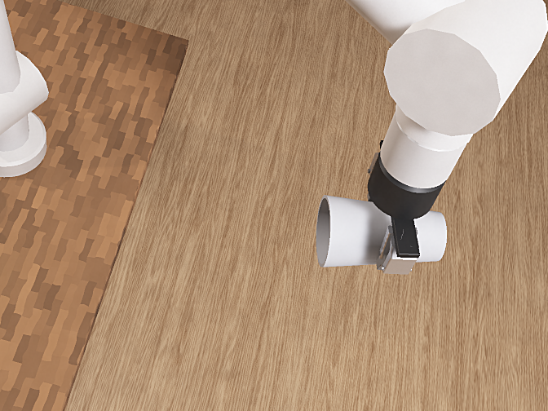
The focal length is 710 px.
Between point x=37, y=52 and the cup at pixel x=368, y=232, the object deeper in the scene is point x=37, y=52.
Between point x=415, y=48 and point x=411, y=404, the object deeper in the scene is point x=411, y=404.
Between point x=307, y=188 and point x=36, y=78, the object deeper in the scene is point x=307, y=188.
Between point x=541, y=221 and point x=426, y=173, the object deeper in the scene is point x=541, y=221.
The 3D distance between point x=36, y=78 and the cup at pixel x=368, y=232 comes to 20.7 inches.
